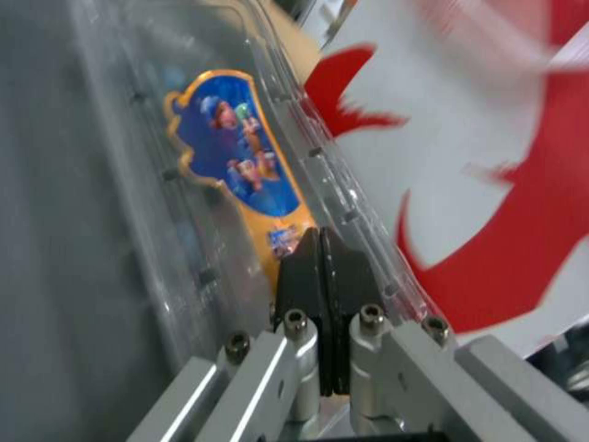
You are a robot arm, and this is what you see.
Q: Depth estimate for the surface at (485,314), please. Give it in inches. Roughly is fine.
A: roughly 9 inches
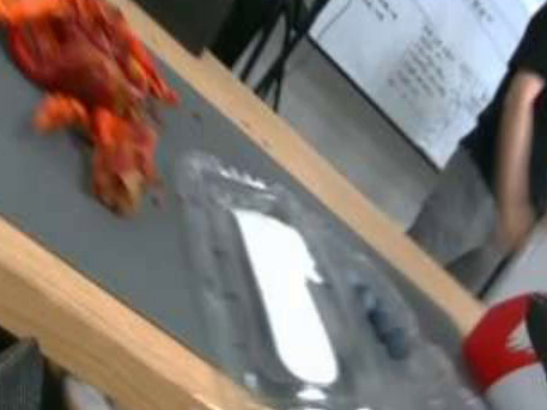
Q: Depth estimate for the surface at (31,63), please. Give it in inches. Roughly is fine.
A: roughly 14 inches
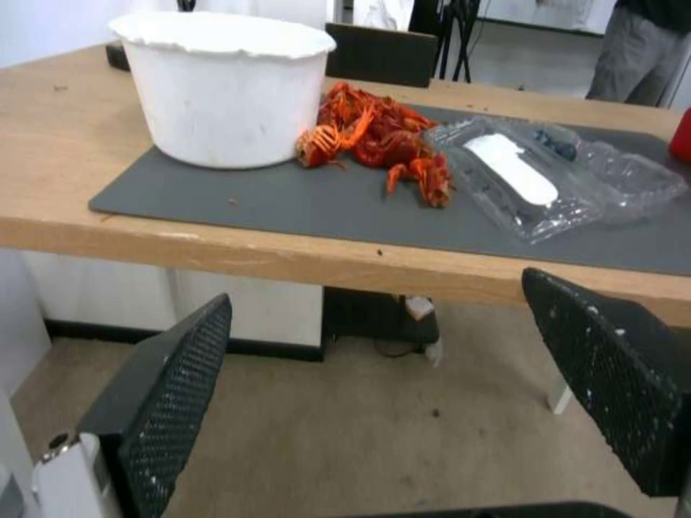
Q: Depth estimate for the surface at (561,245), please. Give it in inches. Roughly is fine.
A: roughly 13 inches
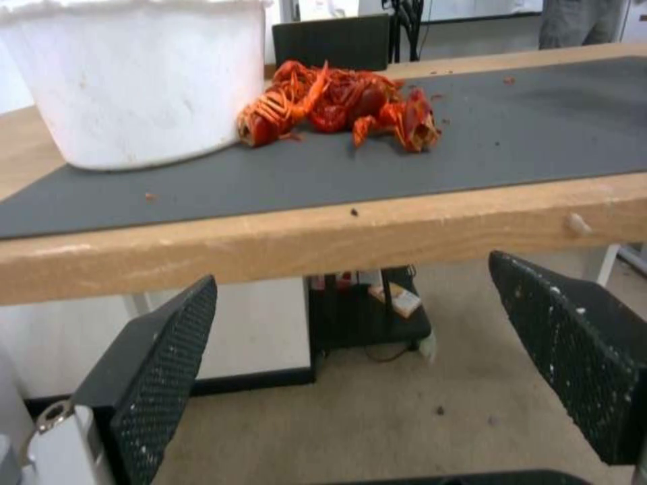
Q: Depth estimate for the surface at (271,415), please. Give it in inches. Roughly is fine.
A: roughly 41 inches
